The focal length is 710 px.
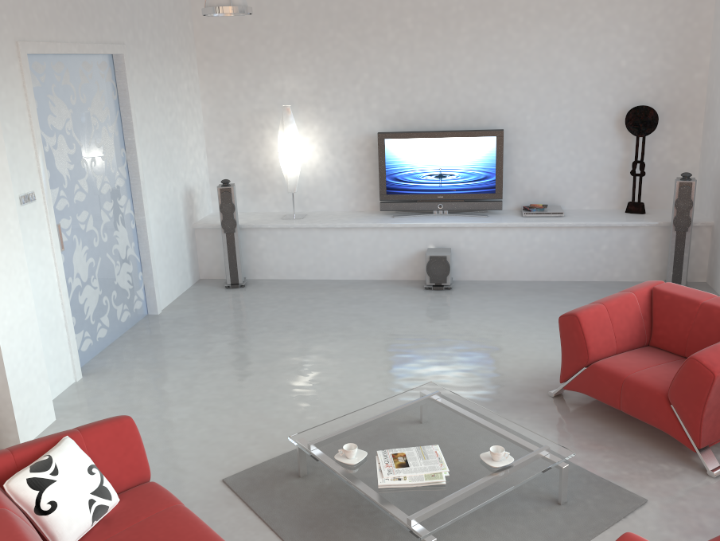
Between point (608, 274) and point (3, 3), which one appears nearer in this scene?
point (3, 3)

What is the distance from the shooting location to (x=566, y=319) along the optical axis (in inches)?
186

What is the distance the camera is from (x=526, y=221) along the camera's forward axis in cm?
741

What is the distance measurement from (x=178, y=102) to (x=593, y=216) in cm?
458

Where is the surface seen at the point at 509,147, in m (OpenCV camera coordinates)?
(1.65, -1.35, 7.77)

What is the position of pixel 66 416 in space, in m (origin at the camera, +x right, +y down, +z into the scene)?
(-2.09, 1.04, 5.04)

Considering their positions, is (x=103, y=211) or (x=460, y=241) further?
(x=460, y=241)

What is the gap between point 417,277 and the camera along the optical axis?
774 cm

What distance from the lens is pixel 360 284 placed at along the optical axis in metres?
7.70

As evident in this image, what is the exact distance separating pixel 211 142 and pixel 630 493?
6112 millimetres

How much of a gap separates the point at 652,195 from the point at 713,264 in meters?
1.04

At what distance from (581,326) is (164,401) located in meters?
3.01

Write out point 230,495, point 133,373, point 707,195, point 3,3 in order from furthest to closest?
point 707,195, point 133,373, point 3,3, point 230,495

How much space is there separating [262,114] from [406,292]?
2677 millimetres

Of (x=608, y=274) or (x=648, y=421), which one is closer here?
(x=648, y=421)

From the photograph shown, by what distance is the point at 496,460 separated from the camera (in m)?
3.69

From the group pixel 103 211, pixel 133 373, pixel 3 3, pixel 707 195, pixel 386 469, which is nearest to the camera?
pixel 386 469

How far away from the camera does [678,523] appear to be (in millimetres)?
3613

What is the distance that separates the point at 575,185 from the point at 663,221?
105 centimetres

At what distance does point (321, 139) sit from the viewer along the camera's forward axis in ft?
26.5

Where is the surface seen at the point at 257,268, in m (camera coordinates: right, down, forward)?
(-1.16, -0.03, 8.00)

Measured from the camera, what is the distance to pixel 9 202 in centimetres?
449

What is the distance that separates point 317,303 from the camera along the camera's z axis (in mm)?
7131
